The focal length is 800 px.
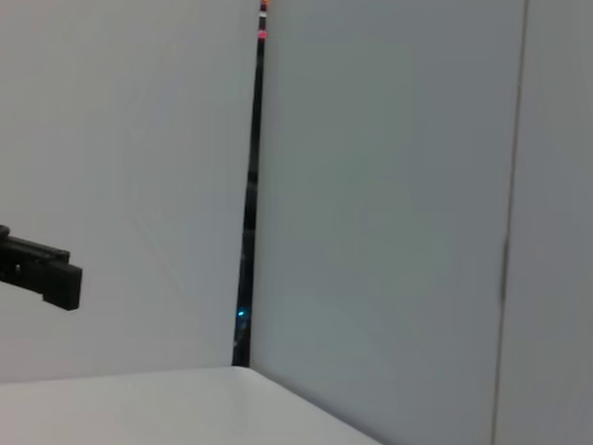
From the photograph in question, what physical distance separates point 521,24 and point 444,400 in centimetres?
31.3

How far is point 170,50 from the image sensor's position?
869 mm

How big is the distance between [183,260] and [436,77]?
0.386 m

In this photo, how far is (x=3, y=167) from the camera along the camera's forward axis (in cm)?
79.3

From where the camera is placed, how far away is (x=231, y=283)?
37.74 inches

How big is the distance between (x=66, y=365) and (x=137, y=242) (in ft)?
0.489

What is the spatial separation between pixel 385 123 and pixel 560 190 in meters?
0.209

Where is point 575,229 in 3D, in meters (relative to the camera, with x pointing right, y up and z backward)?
(0.193, -0.005, -0.558)

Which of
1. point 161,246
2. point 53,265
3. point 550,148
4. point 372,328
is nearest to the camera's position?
point 53,265

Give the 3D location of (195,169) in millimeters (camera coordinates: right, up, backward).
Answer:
(-115, 61, -908)

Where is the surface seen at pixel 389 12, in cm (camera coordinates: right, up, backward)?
(8.5, 19.4, -72.9)

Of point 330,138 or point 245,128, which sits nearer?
point 330,138

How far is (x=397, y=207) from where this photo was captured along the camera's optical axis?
72.3cm

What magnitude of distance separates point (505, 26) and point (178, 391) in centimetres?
49.8

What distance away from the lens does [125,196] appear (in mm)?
867

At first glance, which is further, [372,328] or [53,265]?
[372,328]

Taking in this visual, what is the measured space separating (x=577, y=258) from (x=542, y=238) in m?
0.033

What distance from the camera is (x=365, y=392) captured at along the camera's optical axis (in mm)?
774

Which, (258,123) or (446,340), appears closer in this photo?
(446,340)

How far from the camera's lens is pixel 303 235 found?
0.863 metres

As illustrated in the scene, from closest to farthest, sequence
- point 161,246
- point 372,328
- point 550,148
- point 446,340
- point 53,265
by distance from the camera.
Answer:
point 53,265 < point 550,148 < point 446,340 < point 372,328 < point 161,246

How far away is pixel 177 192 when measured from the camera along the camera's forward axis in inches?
35.43

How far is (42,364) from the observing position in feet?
2.785
